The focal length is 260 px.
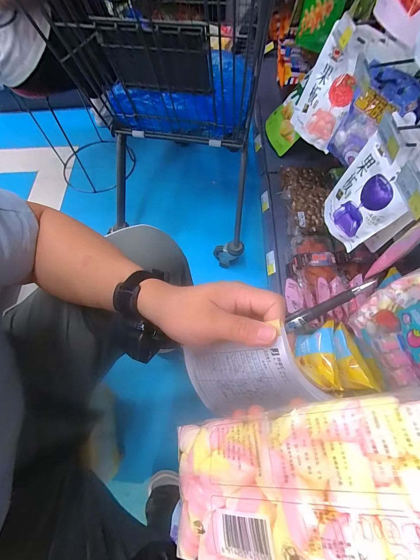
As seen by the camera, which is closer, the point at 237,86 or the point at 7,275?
the point at 7,275

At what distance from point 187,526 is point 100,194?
131.6cm

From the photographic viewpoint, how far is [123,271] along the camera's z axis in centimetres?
30.0

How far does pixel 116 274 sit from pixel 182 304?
102 millimetres

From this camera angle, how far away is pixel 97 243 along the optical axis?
344mm

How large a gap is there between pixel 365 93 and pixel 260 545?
0.763m

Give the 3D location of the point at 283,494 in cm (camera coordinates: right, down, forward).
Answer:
(3.8, 11.4, 13.5)

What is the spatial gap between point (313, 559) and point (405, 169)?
0.470m

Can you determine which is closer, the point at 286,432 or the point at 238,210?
the point at 286,432

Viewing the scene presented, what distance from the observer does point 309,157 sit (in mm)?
976

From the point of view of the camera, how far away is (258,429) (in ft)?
0.514

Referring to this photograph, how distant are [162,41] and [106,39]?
0.131m

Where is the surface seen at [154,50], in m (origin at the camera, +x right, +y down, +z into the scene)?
(-0.114, -0.470, 0.532)

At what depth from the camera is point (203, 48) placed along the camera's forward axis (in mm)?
507

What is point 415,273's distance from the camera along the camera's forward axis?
442 mm

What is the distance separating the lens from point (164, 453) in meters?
0.792

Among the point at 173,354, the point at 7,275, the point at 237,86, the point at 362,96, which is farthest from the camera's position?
the point at 173,354

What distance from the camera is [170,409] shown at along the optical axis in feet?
2.765

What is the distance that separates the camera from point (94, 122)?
1.310m

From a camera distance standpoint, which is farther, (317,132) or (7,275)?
(317,132)

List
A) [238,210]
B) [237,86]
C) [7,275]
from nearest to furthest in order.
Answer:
[7,275]
[237,86]
[238,210]

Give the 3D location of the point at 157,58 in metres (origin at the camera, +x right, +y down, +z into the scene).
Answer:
(-0.112, -0.470, 0.550)

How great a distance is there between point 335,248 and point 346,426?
77.4 cm
